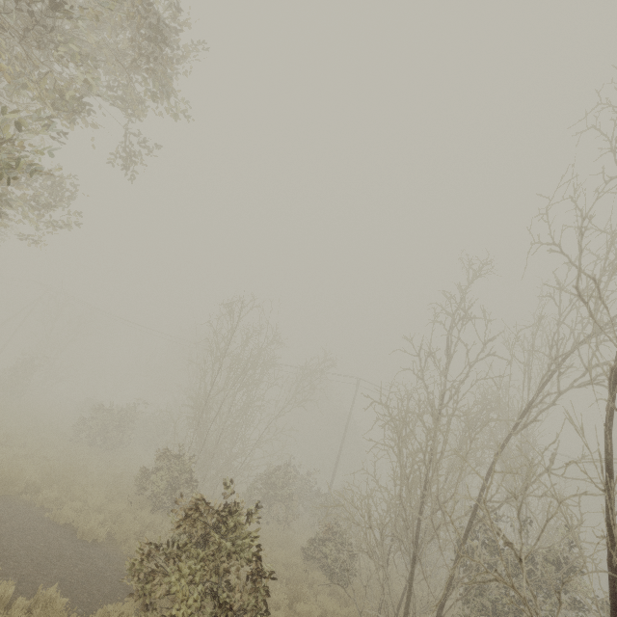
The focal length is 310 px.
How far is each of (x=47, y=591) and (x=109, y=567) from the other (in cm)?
272

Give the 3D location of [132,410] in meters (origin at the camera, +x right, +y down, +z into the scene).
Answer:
(-12.26, 7.09, 21.50)

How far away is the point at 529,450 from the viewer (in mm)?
13961

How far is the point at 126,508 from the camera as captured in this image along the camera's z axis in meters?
11.0

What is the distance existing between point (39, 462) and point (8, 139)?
1375 cm

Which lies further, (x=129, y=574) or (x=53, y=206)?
(x=53, y=206)

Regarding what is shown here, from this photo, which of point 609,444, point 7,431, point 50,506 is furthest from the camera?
point 7,431

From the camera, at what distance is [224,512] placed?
5.76 m

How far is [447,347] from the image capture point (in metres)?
10.8

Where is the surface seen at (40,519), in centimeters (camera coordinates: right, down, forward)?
(-776, 611, 895)

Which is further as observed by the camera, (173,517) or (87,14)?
(173,517)

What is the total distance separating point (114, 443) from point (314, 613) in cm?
1674

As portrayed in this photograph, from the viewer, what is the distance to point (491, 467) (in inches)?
307

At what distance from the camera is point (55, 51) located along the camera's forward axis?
4.74 m

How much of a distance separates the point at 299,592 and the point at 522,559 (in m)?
8.00

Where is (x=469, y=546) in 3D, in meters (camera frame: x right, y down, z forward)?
(5.00, 7.36, 9.55)

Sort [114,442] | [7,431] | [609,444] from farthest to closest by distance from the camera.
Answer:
[114,442]
[7,431]
[609,444]

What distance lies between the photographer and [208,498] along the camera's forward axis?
655 inches

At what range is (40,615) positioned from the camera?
5.36m

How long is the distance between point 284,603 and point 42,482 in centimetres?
898

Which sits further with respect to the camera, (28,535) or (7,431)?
(7,431)
